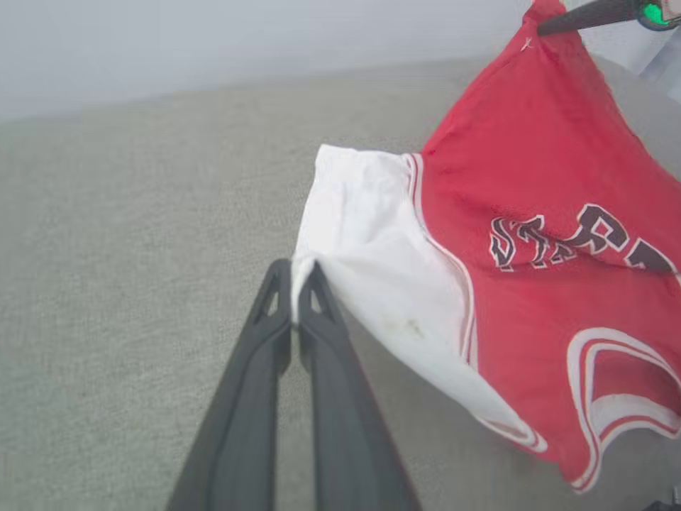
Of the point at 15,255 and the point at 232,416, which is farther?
the point at 15,255

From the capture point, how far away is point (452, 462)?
0.223 meters

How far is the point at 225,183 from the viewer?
30.3cm

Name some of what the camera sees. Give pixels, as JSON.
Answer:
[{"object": "white sleeve", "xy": [366, 234]}]

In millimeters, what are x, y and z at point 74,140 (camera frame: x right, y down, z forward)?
(-268, -117, 320)

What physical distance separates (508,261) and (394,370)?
5.31 inches

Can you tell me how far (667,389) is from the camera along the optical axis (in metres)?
0.251

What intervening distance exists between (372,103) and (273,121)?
11.8 centimetres

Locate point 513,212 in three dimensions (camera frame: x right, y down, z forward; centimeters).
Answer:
(14.8, -3.7, 30.9)

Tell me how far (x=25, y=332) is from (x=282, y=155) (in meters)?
0.248

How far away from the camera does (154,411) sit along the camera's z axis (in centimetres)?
20.2

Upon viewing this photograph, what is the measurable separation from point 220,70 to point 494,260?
0.502 metres

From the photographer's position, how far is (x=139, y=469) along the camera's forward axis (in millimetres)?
187

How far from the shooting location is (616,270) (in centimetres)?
30.6

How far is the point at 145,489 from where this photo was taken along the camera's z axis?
0.601 ft

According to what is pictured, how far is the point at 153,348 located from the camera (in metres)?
0.219

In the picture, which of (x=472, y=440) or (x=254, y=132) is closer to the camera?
(x=472, y=440)

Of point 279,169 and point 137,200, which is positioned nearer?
point 137,200
